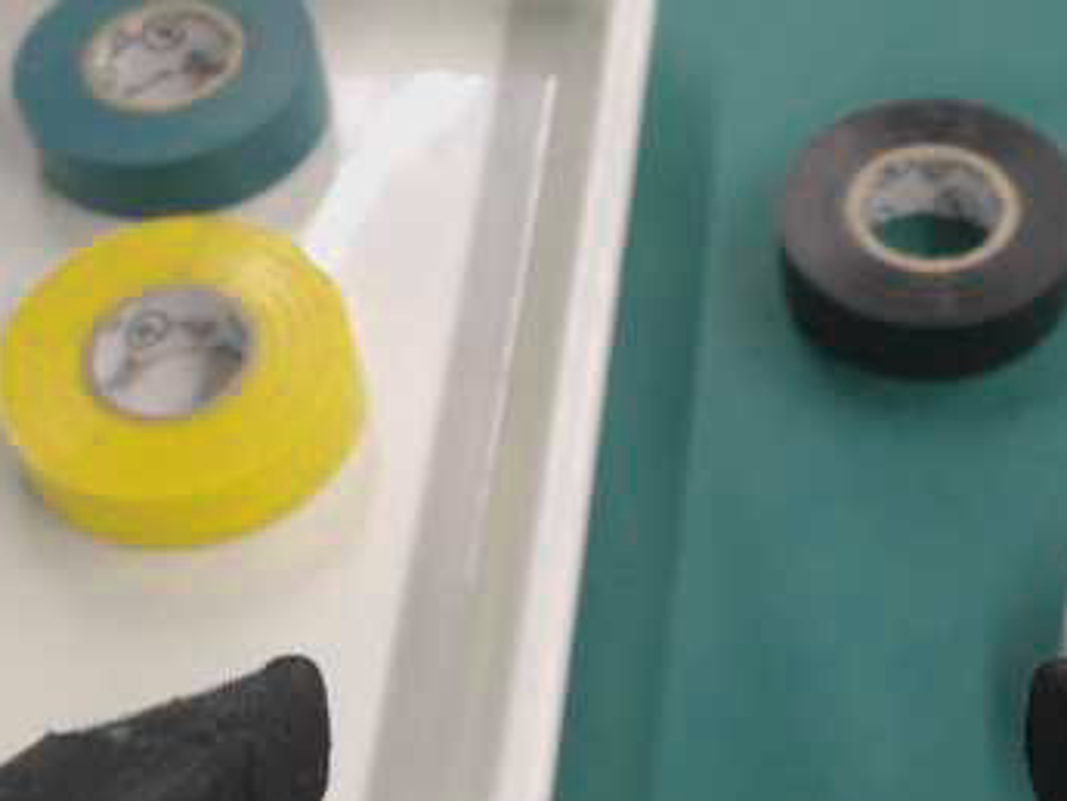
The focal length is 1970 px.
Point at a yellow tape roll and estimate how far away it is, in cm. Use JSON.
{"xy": [174, 378], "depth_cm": 42.9}
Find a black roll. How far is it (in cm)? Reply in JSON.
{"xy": [889, 310], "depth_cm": 41.6}
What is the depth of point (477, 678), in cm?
39.3
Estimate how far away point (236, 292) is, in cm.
42.1
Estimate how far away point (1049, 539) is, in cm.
40.8
